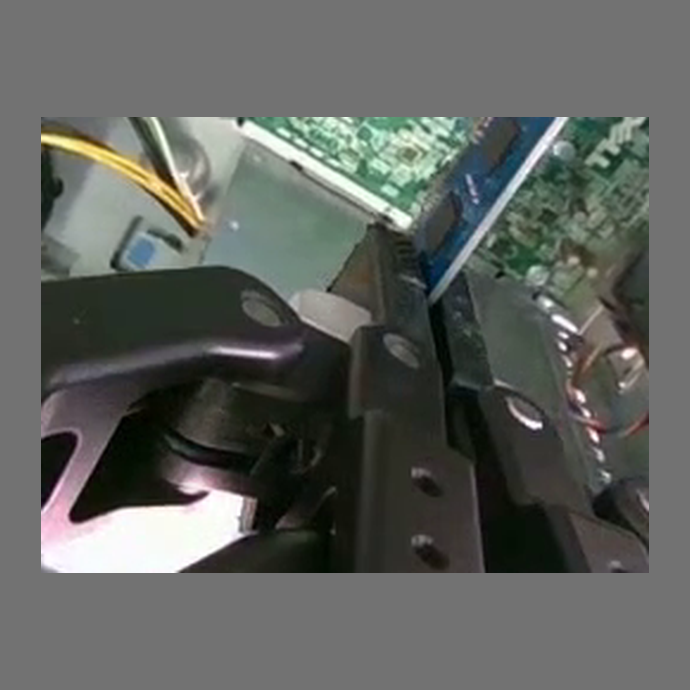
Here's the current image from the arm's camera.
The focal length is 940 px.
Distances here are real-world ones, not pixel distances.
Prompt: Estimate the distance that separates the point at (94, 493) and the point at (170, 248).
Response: about 265 mm

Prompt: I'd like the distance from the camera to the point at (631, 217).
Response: about 343 mm

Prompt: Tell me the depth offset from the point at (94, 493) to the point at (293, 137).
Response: about 224 mm

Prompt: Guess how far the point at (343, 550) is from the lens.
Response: about 84 mm

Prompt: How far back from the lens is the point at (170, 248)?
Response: about 363 mm

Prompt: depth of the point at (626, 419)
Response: about 303 mm

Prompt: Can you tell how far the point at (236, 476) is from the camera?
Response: about 112 mm

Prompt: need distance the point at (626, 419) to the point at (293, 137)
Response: about 148 mm

